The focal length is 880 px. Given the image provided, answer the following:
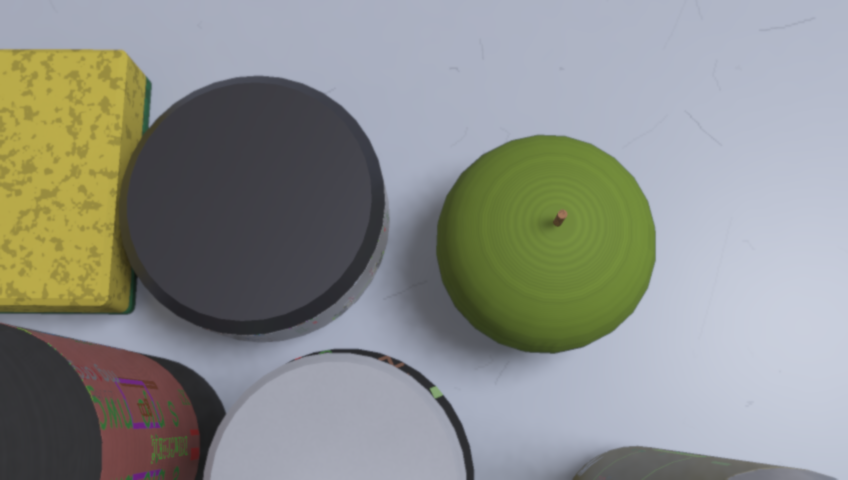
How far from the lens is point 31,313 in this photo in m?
0.302

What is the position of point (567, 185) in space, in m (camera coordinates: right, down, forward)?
(0.040, -0.015, 0.247)

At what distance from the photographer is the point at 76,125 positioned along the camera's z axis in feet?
0.944

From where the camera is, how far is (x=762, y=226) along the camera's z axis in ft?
1.005

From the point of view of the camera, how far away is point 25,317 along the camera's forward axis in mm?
304

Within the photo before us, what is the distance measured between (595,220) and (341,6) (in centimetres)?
13.9

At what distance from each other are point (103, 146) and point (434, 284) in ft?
0.390

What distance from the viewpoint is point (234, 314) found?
0.268 meters

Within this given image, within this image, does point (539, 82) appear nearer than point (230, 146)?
No

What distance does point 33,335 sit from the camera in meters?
0.187

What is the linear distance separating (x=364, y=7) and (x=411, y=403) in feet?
0.606

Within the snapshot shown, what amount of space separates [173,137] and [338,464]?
139mm

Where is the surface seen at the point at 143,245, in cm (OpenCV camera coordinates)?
(-8.7, 0.2, 27.3)

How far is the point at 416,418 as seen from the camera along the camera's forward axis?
7.34 inches

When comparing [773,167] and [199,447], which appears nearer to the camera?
[199,447]

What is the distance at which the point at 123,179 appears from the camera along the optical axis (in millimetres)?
281

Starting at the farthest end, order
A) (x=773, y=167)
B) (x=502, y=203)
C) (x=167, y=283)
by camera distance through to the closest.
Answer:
1. (x=773, y=167)
2. (x=167, y=283)
3. (x=502, y=203)

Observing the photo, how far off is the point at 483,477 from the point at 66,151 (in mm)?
174

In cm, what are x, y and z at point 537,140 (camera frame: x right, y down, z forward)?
(3.4, -3.0, 26.1)

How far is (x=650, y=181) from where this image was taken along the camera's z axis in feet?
1.018

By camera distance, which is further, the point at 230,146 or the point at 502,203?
the point at 230,146

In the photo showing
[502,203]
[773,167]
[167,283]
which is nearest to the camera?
[502,203]

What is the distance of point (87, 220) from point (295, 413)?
0.131 meters
